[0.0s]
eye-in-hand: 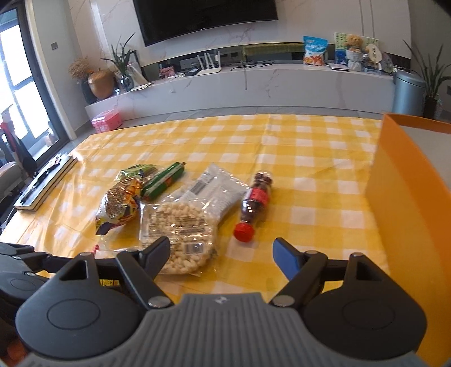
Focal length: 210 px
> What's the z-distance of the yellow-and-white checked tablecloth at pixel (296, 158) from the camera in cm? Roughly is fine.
32 cm
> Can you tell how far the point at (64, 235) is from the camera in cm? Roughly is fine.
28 cm
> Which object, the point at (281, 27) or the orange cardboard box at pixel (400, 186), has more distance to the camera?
the point at (281, 27)
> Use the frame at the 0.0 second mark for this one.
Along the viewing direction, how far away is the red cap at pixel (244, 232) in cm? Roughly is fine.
21 cm
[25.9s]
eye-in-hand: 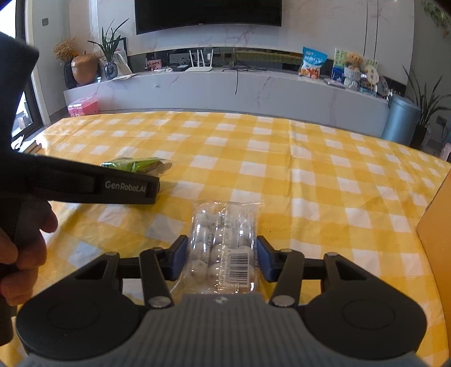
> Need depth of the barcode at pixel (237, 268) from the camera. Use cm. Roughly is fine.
12 cm
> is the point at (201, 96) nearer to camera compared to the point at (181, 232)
no
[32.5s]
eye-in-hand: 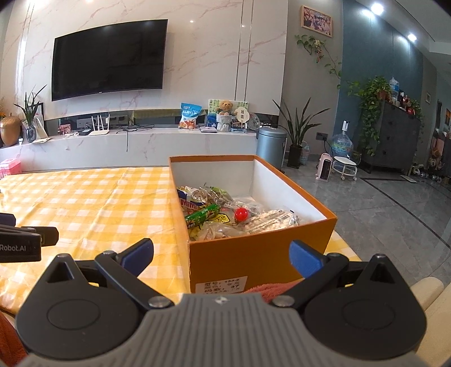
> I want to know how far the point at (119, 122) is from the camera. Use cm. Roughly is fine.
179 cm
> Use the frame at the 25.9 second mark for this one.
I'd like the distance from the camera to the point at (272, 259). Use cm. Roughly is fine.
10 cm
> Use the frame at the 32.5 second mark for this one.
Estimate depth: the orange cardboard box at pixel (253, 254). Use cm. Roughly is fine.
24 cm
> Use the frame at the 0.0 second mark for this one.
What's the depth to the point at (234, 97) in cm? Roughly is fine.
152 cm
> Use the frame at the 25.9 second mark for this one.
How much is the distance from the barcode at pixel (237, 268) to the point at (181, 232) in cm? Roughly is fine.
8 cm
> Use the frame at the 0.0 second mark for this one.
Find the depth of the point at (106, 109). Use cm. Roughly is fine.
194 cm
